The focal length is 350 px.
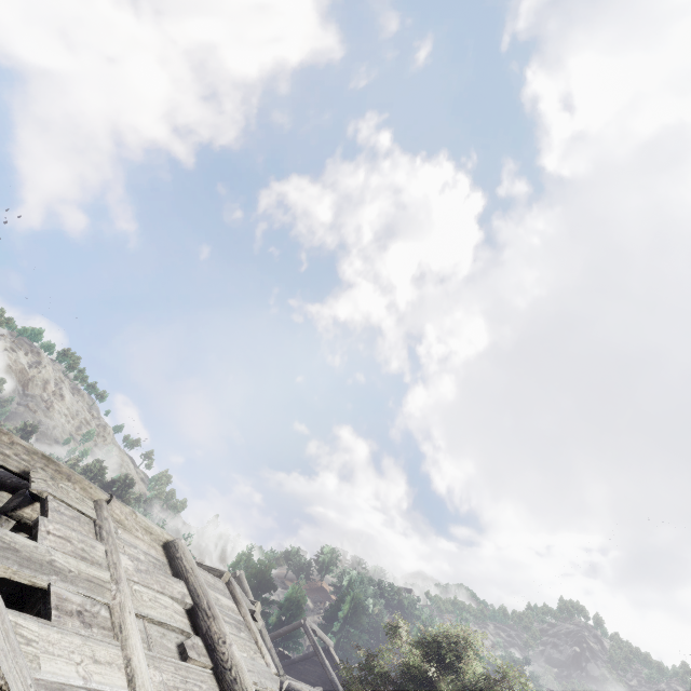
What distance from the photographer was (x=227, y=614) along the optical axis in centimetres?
777

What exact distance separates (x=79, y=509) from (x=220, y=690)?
3680 mm

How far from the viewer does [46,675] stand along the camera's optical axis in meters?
3.30

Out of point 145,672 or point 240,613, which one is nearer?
point 145,672

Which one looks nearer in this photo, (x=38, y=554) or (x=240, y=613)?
(x=38, y=554)

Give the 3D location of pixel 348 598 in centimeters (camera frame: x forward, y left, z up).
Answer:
(4047, -32, -2966)

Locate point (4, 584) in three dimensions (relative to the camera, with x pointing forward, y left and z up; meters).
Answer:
(8.73, 8.61, -6.05)

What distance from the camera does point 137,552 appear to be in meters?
6.52

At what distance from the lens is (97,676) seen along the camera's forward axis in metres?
3.75

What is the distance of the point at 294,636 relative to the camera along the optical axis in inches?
1232

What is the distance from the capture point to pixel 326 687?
81.6 ft

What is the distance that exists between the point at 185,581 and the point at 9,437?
4122mm

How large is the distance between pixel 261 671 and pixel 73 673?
4949 millimetres

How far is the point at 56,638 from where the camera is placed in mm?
3686

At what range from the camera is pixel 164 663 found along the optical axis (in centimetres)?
478

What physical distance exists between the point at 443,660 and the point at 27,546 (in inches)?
611

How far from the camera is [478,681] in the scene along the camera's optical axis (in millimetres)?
12453

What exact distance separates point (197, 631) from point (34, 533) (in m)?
3.27

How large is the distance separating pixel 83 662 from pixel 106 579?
4.89 feet

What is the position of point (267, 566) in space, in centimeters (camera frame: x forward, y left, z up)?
(4200, 952, -2684)

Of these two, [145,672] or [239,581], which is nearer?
[145,672]

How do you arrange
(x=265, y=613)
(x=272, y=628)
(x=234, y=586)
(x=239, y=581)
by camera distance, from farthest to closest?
1. (x=265, y=613)
2. (x=272, y=628)
3. (x=239, y=581)
4. (x=234, y=586)

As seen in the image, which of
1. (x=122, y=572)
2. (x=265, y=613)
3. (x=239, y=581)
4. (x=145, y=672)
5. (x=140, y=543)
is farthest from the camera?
(x=265, y=613)
